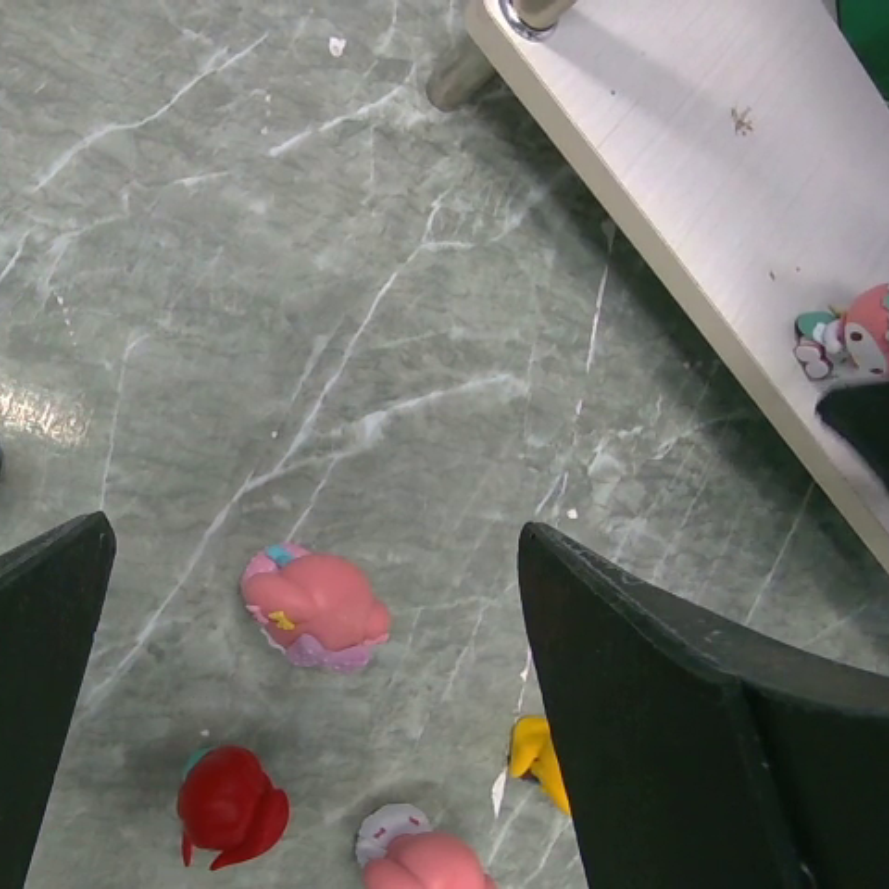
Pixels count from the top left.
**How far do I need to slide sideways to line up with the yellow toy seen at (534, 754)? (Unit: meters) Tell me briefly.**
Roughly 0.096 m right for the yellow toy seen at (534, 754).

**Along the approach axis only, how far from the fingertips to the yellow toy seen at (534, 754)? (Unit: meters) Answer in a sentence.**
The yellow toy seen at (534, 754) is 0.023 m ahead.

**Is the gripper going to be short of the pink toy seen at (315, 606) even after moving 0.018 m in the direction it points? (Y/N)**
Y.

